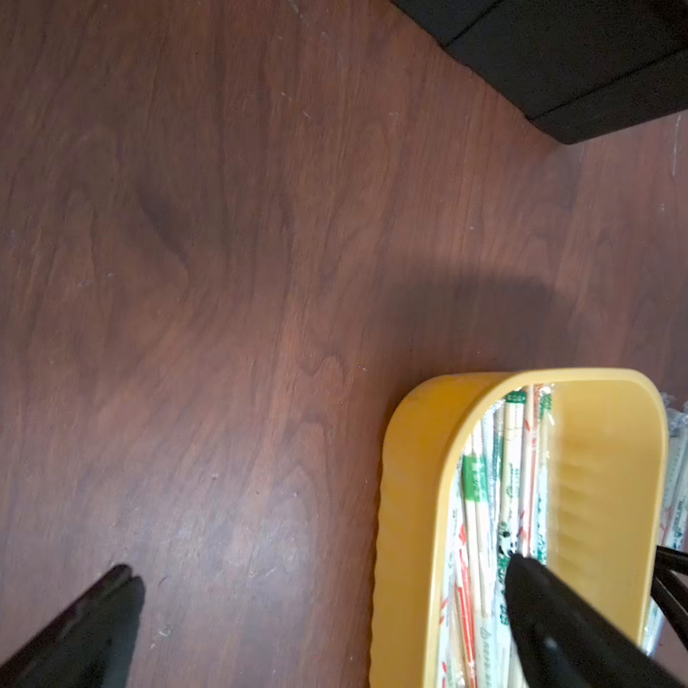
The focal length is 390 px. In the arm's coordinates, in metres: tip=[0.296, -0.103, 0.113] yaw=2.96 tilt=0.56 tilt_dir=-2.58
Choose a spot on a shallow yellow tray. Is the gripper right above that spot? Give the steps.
Shallow yellow tray: at (412, 477)
Going straight down, the gripper lands at: (243, 441)
Offset right in the image ≈ 0.070 m
Offset up in the image ≈ -0.014 m
Image right, in the arm's axes = (cos(yaw), sin(yaw)) = (cos(2.96), sin(2.96)) = (-0.984, 0.181)
Image up, in the arm's axes = (-sin(yaw), cos(yaw)) = (-0.181, -0.984)
Move = offset right · image right + offset up · image up = 0.070 · (-0.984, 0.181) + (-0.014) · (-0.181, -0.984) = (-0.066, 0.026) m
Target = tip + move = (0.296, -0.103) + (-0.066, 0.026) = (0.230, -0.077) m
Distance to move = √((-0.066)² + 0.026²) = 0.071 m
Lined up (within 0.02 m)? 0.071 ≥ 0.02, so no
